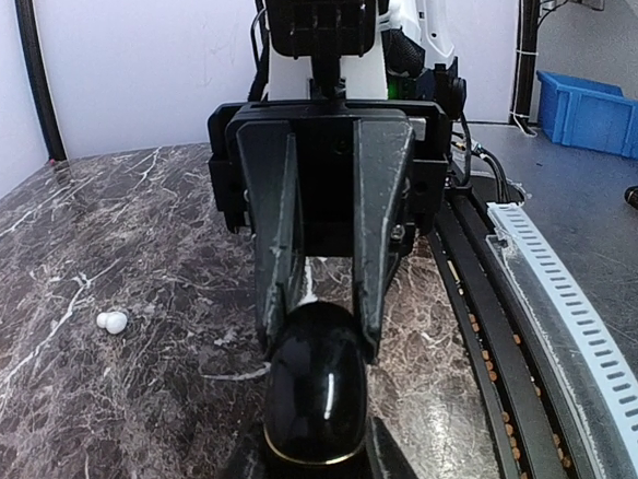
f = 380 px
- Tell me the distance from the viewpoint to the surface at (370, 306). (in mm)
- 93mm.
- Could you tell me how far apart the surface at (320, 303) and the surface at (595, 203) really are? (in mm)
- 473mm.
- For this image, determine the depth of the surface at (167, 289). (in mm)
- 309mm.
